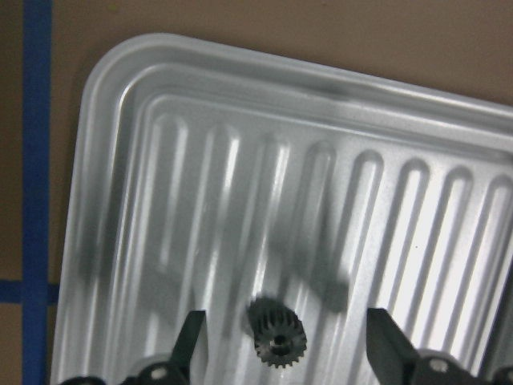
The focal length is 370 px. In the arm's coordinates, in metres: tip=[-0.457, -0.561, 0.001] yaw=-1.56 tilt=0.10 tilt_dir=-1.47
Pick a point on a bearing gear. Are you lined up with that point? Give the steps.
Bearing gear: at (276, 341)
Spot straight below the gripper: (285, 326)
Error right in the picture: about -0.005 m
Error up in the picture: about -0.002 m
Picture right, in the arm's axes = (cos(yaw), sin(yaw)) = (cos(-1.56), sin(-1.56)) = (0.011, -1.000)
Picture up, in the arm's axes = (-sin(yaw), cos(yaw)) = (1.000, 0.011)
Move = error right * picture right + error up * picture up = -0.005 * (0.011, -1.000) + (-0.002) * (1.000, 0.011) = (-0.002, 0.005) m
New position = tip + move = (-0.457, -0.561) + (-0.002, 0.005) = (-0.459, -0.556) m
Distance to move = sqrt((-0.002)^2 + 0.005^2) = 0.005 m
Lined up (within 0.02 m)? 0.005 < 0.02, so yes
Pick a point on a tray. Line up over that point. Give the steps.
Tray: at (112, 88)
Spot straight below the gripper: (285, 326)
Error right in the picture: about -0.063 m
Error up in the picture: about 0.099 m
Picture right, in the arm's axes = (cos(yaw), sin(yaw)) = (cos(-1.56), sin(-1.56)) = (0.011, -1.000)
Picture up, in the arm's axes = (-sin(yaw), cos(yaw)) = (1.000, 0.011)
Move = error right * picture right + error up * picture up = -0.063 * (0.011, -1.000) + 0.099 * (1.000, 0.011) = (0.098, 0.064) m
New position = tip + move = (-0.457, -0.561) + (0.098, 0.064) = (-0.359, -0.497) m
Distance to move = sqrt(0.098^2 + 0.064^2) = 0.117 m
Already lined up (within 0.02 m)? 0.117 >= 0.02, so no
